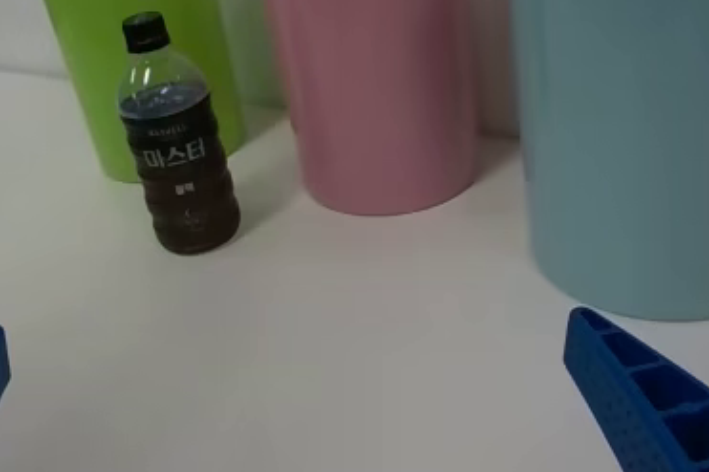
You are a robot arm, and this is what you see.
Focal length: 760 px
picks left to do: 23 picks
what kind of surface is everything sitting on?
a plain white surface
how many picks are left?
23 picks
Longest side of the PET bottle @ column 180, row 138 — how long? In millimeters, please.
It's about 187 millimetres long.
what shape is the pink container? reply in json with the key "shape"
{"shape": "cylindrical"}
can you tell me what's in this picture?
a dark drink bottle with korean writing stands near green, pink and light blue containers, with blue gripper fingers at the edges.
